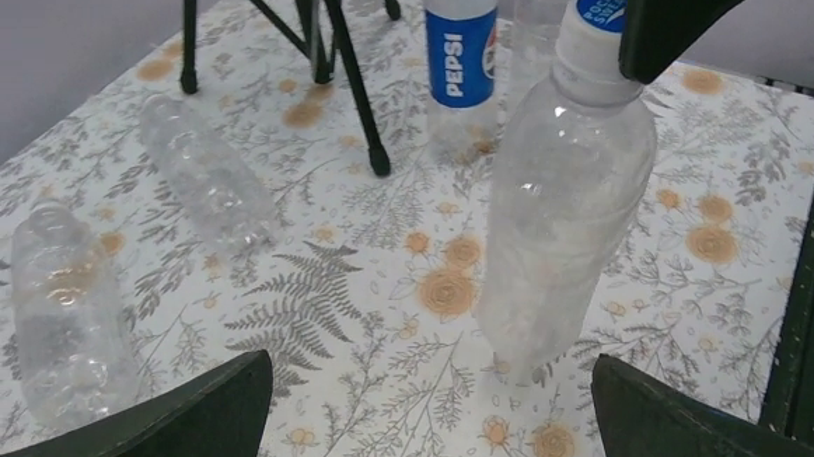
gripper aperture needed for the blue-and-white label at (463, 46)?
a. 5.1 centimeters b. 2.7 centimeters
a
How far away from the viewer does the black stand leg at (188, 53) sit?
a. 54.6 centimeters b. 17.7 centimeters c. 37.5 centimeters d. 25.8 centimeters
a
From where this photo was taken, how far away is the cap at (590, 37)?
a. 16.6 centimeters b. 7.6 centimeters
a
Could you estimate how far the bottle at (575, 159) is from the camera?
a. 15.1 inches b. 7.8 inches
b
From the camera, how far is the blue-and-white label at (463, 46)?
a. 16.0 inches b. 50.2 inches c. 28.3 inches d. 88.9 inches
a
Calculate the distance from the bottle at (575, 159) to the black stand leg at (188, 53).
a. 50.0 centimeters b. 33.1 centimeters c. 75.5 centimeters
a
